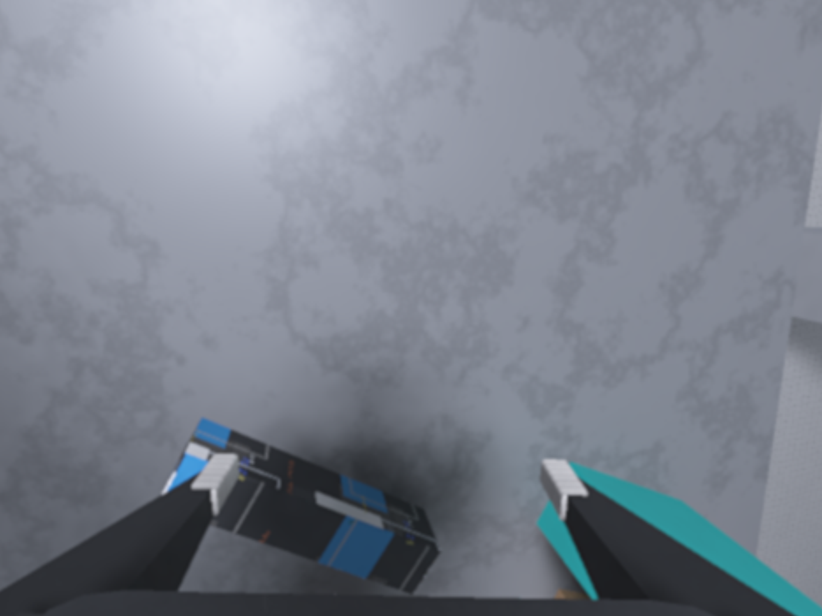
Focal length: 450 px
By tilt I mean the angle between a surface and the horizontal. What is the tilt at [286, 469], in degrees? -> 90 deg
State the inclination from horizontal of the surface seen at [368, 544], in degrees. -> 0 deg
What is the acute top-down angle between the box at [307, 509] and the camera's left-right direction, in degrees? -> 32 deg
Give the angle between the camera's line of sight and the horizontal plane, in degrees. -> 72 deg
